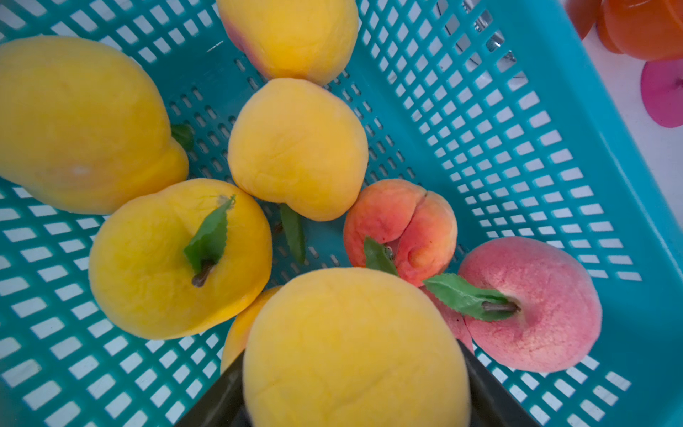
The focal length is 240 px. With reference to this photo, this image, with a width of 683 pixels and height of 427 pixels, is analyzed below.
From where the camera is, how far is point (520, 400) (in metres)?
0.147

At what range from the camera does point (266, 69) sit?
13.6 centimetres

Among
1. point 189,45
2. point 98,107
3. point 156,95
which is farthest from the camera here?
point 189,45

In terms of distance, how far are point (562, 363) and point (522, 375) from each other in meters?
0.044

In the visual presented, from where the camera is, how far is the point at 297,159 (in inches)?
4.43

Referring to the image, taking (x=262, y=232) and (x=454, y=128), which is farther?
(x=454, y=128)

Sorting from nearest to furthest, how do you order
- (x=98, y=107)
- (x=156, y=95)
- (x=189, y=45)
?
(x=98, y=107) → (x=156, y=95) → (x=189, y=45)

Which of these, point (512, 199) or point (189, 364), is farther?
point (512, 199)

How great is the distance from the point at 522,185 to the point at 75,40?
237 millimetres

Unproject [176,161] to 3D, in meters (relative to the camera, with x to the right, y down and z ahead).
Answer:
(-0.097, -0.027, 0.135)

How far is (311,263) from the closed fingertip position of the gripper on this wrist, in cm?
9.2

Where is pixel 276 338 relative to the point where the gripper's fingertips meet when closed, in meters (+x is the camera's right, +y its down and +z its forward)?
(-0.021, -0.018, -0.028)

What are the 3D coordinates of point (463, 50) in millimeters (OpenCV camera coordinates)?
(67, -89, 140)

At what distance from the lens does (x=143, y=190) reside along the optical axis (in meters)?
0.124

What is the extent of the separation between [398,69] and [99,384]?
9.01 inches

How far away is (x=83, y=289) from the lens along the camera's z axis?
4.64 inches

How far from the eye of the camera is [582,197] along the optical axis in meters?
0.129

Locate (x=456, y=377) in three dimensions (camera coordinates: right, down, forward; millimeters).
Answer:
(30, 43, 67)

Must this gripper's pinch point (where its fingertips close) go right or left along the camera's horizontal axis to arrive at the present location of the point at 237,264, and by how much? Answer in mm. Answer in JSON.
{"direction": "left", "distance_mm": 55}

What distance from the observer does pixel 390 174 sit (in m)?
0.192

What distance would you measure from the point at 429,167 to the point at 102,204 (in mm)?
202

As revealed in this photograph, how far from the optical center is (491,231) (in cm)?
19.0

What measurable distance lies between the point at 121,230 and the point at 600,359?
252mm

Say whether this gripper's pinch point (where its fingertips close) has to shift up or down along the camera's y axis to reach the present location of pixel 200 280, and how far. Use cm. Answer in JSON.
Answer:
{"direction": "up", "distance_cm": 2.3}

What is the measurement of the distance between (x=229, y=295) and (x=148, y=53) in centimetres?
15.1

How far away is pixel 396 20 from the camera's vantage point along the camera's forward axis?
0.501ft
